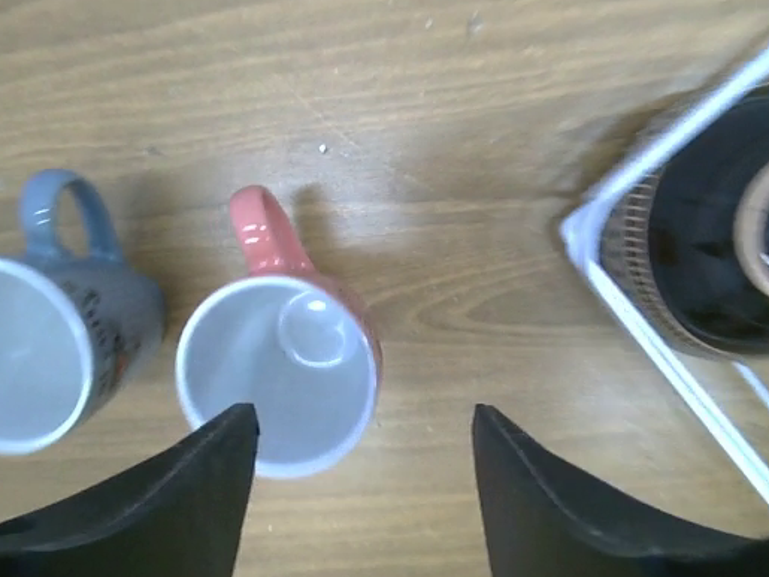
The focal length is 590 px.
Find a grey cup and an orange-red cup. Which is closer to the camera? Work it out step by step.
Grey cup: at (12, 352), depth ≈ 22.2 cm
Orange-red cup: at (281, 374), depth ≈ 24.8 cm
Compare the depths: 22.2 < 24.8
Closer to the camera: grey cup
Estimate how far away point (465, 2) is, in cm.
24.2
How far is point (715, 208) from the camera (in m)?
0.19
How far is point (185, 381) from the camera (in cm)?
19.7
